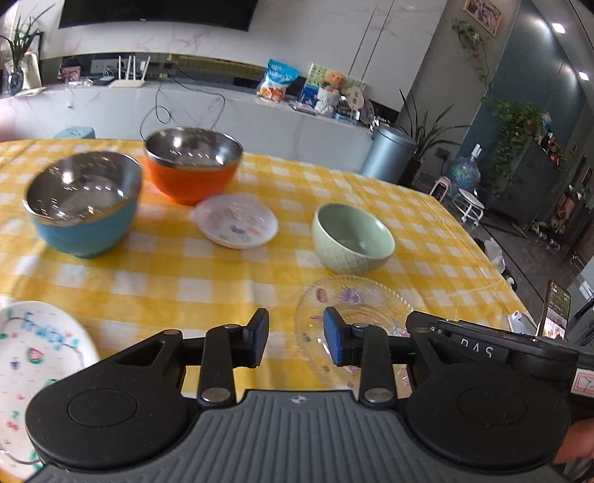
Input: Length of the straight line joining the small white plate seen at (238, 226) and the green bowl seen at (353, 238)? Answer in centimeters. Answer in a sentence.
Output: It comes to 14.8 cm.
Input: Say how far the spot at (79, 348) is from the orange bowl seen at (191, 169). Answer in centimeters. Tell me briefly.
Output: Around 21.1 cm.
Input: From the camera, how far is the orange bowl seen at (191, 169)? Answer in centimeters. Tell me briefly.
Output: Looks like 27.8 cm.
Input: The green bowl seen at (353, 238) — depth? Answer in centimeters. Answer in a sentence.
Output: The green bowl seen at (353, 238) sits about 35.7 cm away.
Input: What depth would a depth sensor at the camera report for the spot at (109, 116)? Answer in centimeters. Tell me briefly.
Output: 114.4 cm from the camera.
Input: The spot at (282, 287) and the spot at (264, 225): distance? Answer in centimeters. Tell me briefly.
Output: Somewhere around 9.5 cm.
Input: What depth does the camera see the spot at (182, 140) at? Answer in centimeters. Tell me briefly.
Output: 34.0 cm from the camera.
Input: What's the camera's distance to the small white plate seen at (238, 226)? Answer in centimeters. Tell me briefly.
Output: 33.2 cm from the camera.
